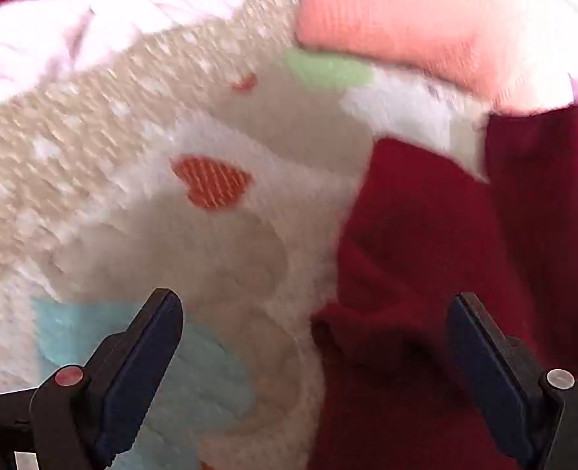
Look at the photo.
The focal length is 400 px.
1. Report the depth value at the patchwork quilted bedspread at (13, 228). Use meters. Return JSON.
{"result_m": 0.156}
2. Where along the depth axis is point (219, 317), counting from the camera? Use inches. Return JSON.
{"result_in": 6.8}
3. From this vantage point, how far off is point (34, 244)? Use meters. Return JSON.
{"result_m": 0.157}
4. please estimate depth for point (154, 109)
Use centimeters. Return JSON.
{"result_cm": 23.8}
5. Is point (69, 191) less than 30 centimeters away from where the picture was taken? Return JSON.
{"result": true}
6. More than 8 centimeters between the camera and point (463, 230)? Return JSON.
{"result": true}
